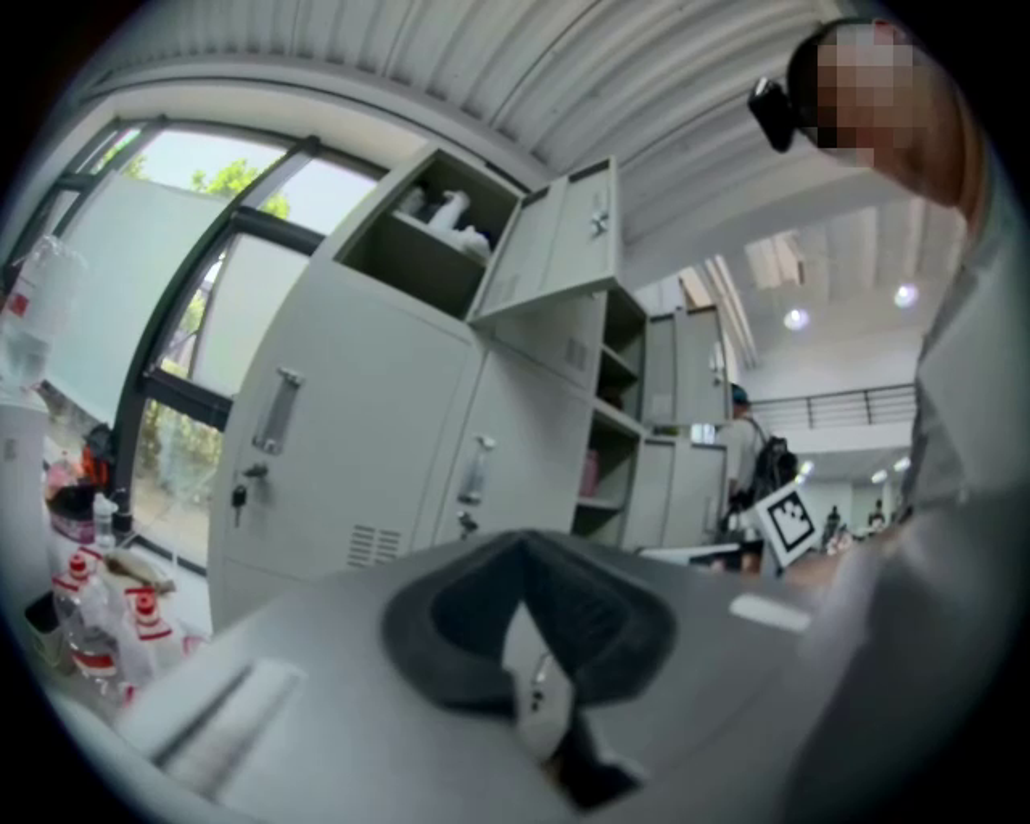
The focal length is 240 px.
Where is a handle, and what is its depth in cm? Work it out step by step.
Pixel: (470, 493)
Endpoints: (468, 504), (484, 437)
Size in the image = sqrt((484 - 468)**2 + (504 - 437)**2) = 69 px
Physical size ~ 11.1 cm
Depth = focal length * physical size / size in the image = 240 * 11.1 / 69 = 38.6 cm
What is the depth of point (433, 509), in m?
0.338
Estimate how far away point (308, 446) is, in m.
0.256
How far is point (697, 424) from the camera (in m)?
0.586
